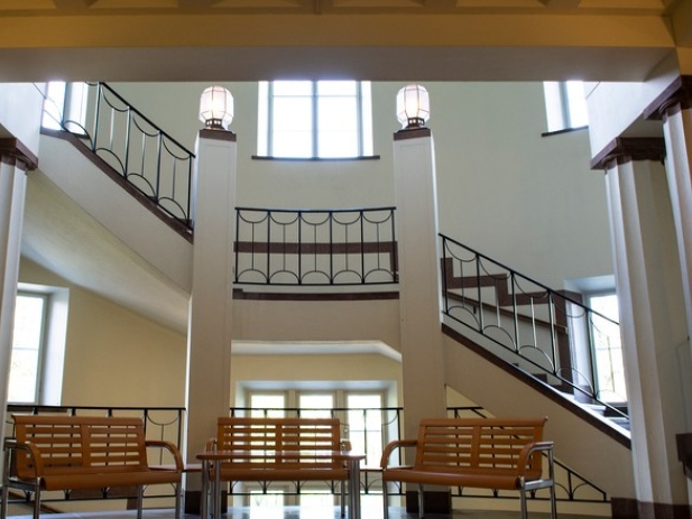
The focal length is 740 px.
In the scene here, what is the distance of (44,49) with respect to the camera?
5.07 m

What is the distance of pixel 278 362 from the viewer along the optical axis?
383 inches

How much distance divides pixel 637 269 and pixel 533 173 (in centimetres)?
458

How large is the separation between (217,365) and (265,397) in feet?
12.0

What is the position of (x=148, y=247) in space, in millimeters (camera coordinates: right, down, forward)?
(-1941, -121, 7192)

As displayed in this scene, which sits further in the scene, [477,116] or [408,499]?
[477,116]

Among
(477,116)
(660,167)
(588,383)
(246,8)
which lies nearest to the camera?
(246,8)

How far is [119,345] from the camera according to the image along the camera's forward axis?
9454 millimetres

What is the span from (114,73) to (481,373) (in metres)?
4.13

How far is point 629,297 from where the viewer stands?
6078 mm

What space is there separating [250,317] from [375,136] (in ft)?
15.2

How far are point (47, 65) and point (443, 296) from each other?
5.32 metres

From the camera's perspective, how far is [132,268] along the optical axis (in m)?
7.60

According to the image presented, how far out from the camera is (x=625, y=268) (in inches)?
243

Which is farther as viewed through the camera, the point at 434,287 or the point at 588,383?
the point at 588,383

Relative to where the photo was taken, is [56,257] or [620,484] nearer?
[620,484]

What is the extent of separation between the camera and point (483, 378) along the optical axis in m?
6.91

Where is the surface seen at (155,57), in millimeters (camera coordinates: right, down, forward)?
(-1356, -1436, 5207)

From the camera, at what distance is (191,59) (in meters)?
5.27

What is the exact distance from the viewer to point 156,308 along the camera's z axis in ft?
28.3

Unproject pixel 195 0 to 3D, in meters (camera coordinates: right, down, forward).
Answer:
(-1.03, -1.78, 5.04)

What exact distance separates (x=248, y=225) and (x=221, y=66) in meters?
5.10

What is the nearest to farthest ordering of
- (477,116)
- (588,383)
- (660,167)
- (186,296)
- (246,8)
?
(246,8) < (660,167) < (186,296) < (588,383) < (477,116)
